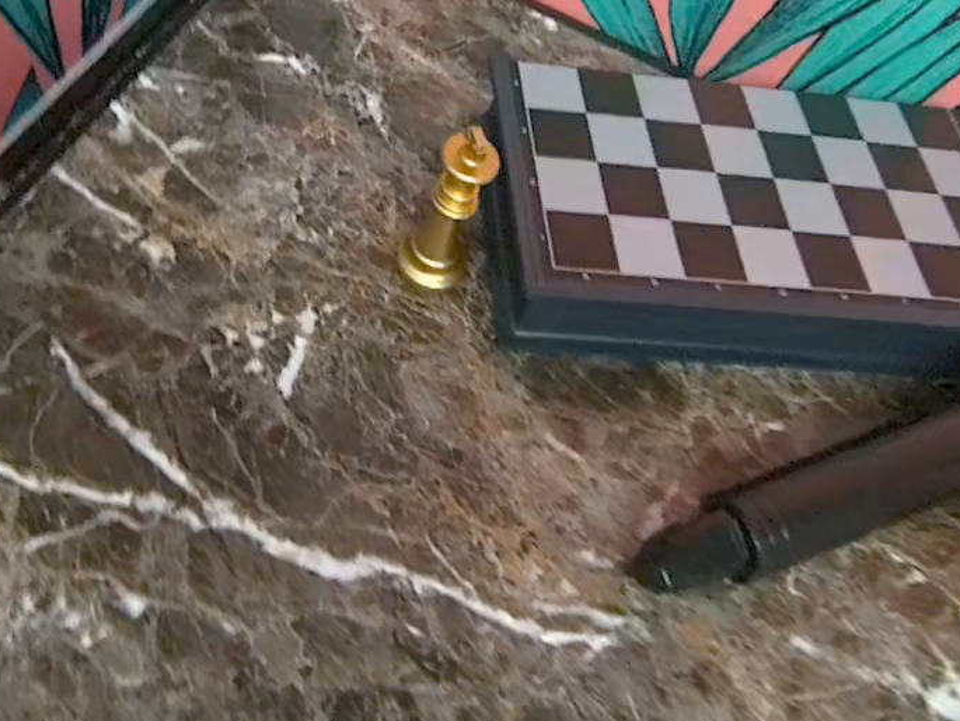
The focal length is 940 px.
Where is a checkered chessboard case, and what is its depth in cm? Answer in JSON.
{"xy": [708, 218], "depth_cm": 39.9}
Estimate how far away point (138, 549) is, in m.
0.323
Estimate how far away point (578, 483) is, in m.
0.363
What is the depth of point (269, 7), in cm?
48.4
